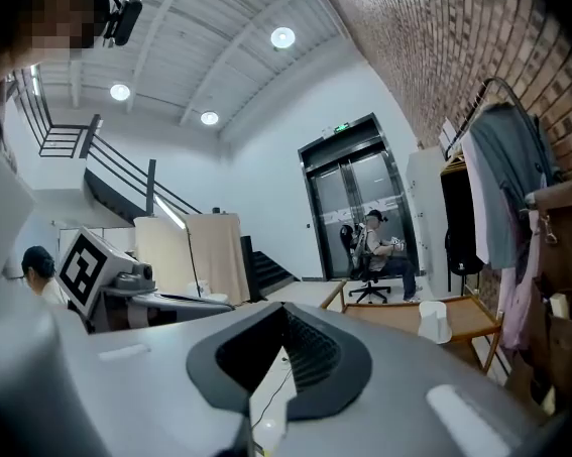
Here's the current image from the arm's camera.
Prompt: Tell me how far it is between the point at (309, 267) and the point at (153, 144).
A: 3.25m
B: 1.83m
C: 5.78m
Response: C

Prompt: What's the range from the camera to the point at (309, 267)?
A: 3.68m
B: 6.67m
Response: A

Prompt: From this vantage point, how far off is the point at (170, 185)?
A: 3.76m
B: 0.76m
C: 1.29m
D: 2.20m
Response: A

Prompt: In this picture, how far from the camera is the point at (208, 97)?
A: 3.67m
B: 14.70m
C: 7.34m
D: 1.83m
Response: A

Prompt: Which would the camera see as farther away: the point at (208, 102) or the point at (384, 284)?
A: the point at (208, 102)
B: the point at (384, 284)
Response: A

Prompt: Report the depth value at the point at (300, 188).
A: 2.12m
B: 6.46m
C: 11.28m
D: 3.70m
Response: D

